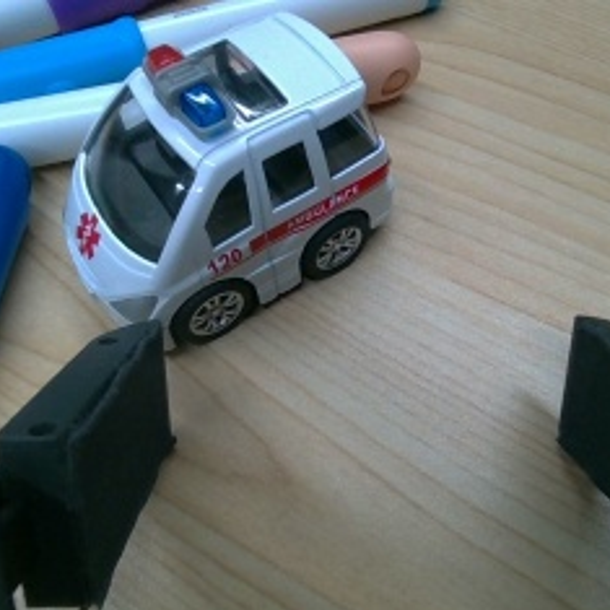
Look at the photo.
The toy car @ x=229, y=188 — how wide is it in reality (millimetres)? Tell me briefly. Approximately 59 mm.
